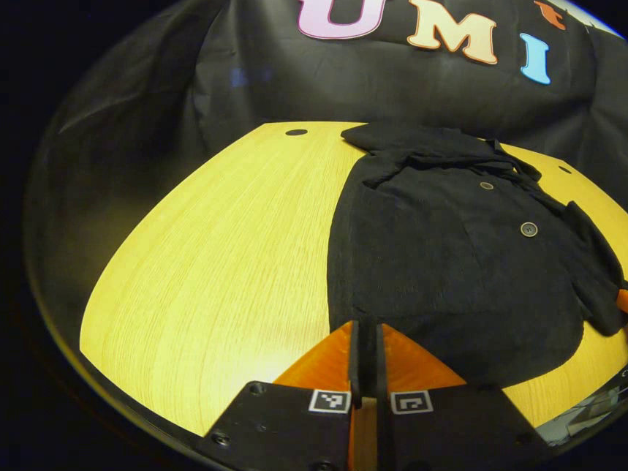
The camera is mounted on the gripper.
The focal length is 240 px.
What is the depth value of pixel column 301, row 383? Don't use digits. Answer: eight centimetres
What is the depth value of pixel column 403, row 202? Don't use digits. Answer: twenty-four centimetres
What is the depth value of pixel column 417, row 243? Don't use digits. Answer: nineteen centimetres
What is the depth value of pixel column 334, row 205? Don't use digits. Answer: twenty-five centimetres
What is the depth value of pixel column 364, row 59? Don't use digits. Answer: fifty centimetres
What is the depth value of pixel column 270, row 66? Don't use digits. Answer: fifty-seven centimetres
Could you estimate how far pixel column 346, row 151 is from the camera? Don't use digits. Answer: thirty-eight centimetres
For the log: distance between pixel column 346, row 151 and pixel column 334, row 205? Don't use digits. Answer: eighteen centimetres
